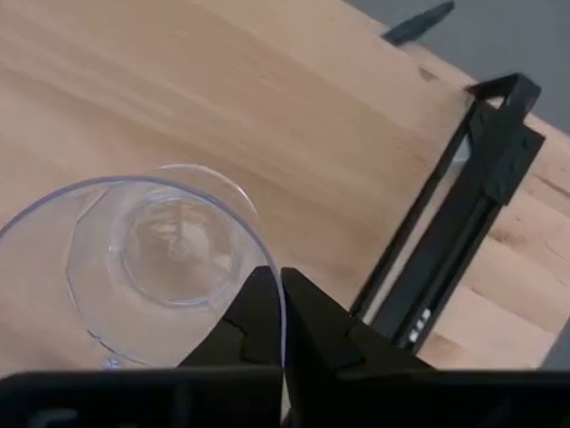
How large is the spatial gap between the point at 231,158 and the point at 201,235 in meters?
0.037

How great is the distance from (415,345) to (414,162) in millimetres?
199

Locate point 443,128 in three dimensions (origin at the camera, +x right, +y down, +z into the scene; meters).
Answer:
(0.071, -0.039, 0.191)

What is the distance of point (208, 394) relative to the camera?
3.5cm

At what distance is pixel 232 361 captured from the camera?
6.1cm

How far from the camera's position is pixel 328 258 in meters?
0.191

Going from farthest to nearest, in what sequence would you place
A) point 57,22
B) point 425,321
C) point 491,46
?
point 491,46 > point 425,321 > point 57,22

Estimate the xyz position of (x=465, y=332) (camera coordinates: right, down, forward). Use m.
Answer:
(0.154, 0.101, 0.365)

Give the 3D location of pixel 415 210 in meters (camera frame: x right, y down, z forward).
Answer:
(0.059, -0.002, 0.193)

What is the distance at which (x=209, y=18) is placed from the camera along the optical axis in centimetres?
17.2

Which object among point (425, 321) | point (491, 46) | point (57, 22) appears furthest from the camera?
point (491, 46)

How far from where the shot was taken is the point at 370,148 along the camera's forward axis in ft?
0.618

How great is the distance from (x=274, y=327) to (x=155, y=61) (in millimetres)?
141

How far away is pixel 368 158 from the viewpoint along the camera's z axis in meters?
0.189

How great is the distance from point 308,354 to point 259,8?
15.1 centimetres

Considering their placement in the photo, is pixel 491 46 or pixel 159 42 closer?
pixel 159 42

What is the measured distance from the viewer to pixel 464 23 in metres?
1.254

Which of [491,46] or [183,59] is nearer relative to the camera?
[183,59]

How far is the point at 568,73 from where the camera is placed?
1313 mm

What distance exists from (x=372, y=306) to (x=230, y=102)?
0.361 feet

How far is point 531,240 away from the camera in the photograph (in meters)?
0.366

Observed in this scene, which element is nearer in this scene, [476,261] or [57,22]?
[57,22]

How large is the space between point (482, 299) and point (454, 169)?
21.4 cm
